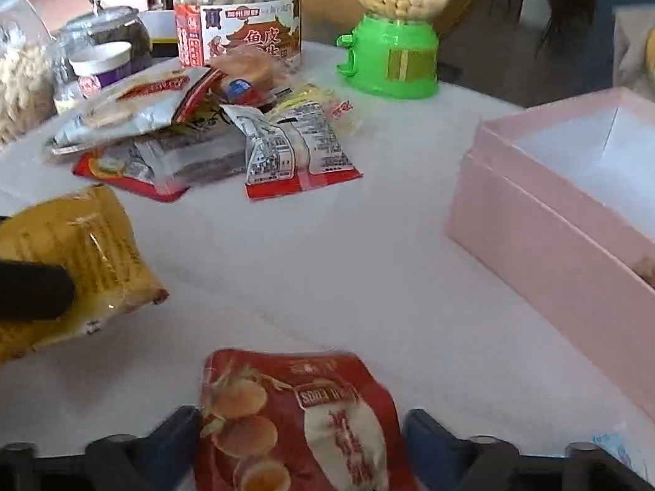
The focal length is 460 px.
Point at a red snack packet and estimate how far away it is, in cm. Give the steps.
Position in the image: (307, 447)
Opposite edges: (198, 446), (404, 446)
Apparent span = 404 - 198 = 206 px
Real span ≈ 5.6 cm
Distance from the camera = focal length × real span / apparent span = 460 × 5.6 / 206 = 12.5 cm
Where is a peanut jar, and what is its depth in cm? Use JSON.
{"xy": [242, 7], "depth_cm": 32.9}
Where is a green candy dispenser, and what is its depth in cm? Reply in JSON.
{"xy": [394, 13], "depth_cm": 32.4}
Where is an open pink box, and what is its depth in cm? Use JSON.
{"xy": [623, 236], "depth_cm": 15.0}
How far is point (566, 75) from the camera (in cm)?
199.8
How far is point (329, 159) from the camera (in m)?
0.28
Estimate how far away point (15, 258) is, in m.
0.13
